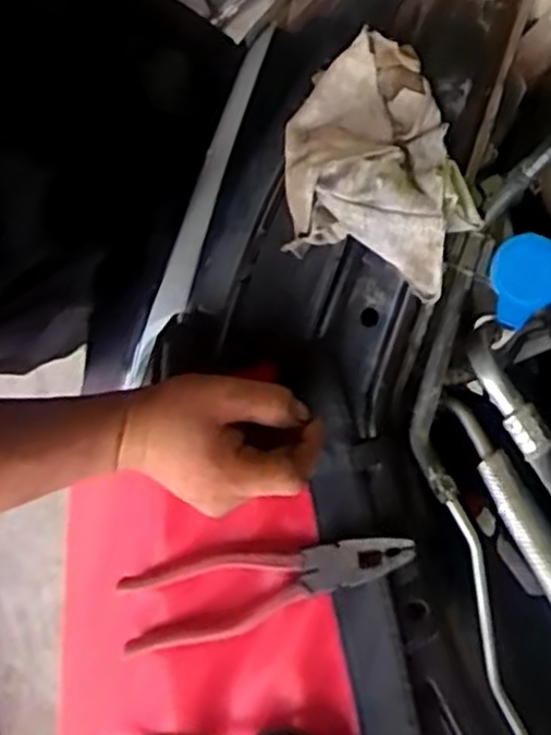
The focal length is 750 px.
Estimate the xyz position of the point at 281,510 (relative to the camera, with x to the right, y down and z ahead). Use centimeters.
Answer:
(0.9, 9.1, 57.4)

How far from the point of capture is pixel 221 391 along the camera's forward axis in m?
0.50

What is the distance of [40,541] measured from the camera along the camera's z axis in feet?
4.93

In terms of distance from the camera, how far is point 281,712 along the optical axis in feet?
1.87

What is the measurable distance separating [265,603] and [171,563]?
69 millimetres

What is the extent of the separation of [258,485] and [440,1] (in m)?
0.33

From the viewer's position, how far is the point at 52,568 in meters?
1.50

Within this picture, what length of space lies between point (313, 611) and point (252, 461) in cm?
14.7

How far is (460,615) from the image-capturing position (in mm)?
562

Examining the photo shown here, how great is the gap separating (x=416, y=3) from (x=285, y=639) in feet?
1.47

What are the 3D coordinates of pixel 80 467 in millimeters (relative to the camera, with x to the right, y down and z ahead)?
(-112, 51, 512)

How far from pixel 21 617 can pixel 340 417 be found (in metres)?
1.11

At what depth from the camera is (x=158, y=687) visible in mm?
601

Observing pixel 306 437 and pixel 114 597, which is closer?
pixel 306 437

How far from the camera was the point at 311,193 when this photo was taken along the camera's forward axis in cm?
50.2

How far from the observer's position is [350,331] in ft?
1.78

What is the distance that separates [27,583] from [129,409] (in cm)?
108.1

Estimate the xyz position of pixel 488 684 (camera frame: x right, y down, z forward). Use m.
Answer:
(0.150, 0.206, 0.563)

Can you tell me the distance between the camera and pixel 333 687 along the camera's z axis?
56.4 cm
